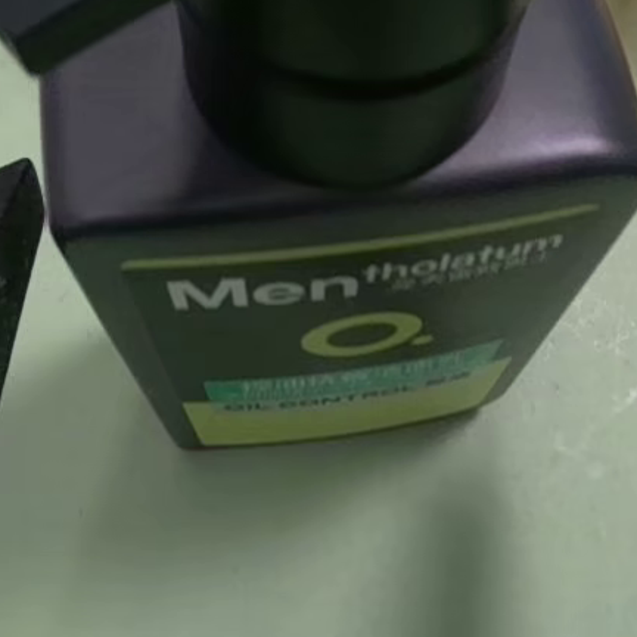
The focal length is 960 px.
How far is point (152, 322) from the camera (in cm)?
11.3
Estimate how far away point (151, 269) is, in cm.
9.9
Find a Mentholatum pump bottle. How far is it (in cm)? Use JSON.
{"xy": [294, 3], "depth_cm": 6.9}
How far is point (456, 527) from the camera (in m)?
0.176
